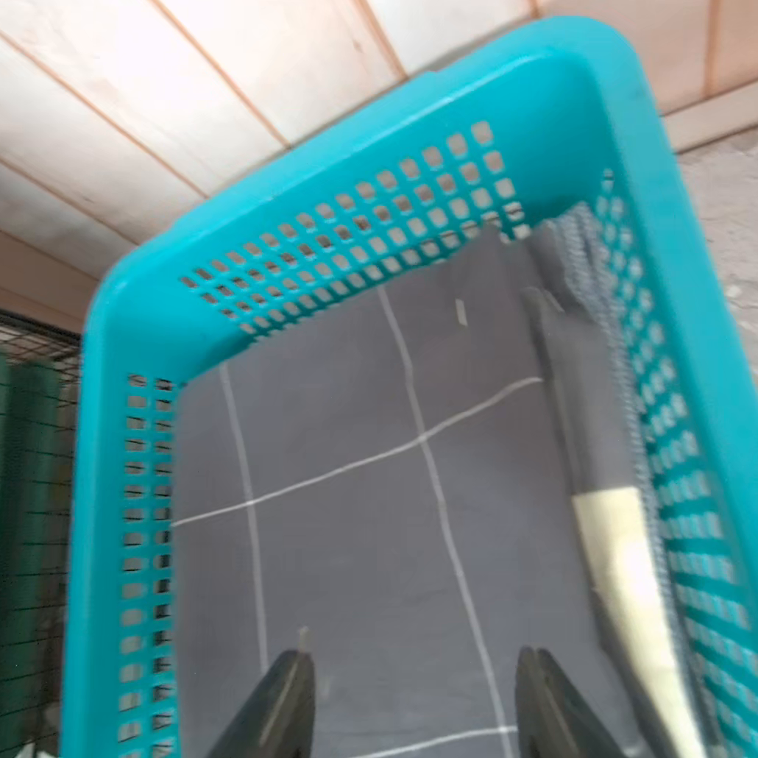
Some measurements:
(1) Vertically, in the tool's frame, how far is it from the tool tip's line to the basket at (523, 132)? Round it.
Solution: Up by 9 centimeters.
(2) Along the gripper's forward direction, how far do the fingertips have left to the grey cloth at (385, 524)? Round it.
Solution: 9 centimeters.
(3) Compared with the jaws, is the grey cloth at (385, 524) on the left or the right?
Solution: Left.
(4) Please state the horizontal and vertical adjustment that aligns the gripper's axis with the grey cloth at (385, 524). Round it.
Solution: Left by 2 centimeters and down by 4 centimeters.
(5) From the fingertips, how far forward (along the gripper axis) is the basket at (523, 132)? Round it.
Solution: 13 centimeters.
